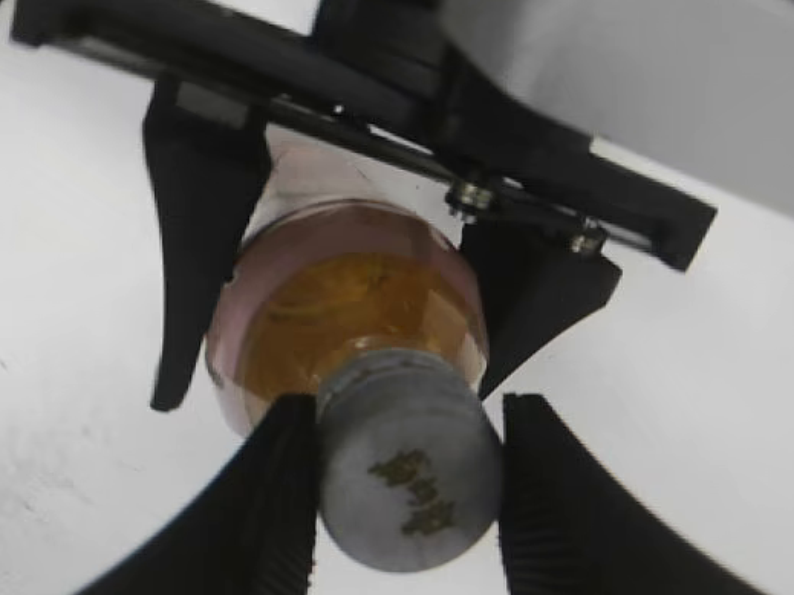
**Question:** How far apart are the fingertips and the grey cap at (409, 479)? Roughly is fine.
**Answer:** 16 mm

